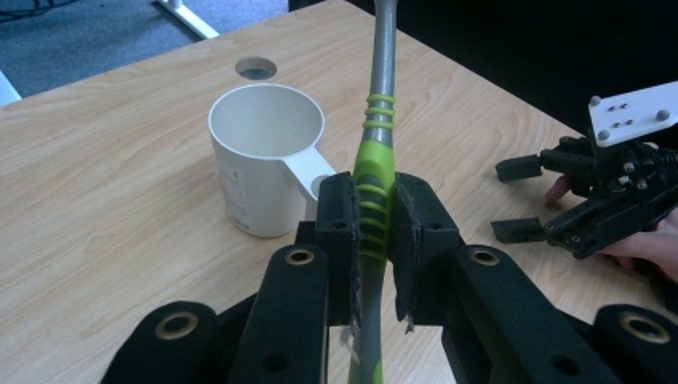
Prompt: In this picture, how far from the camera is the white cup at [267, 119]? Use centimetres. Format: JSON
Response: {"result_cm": 26.5}

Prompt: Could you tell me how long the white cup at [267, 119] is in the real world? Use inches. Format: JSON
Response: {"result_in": 4.5}

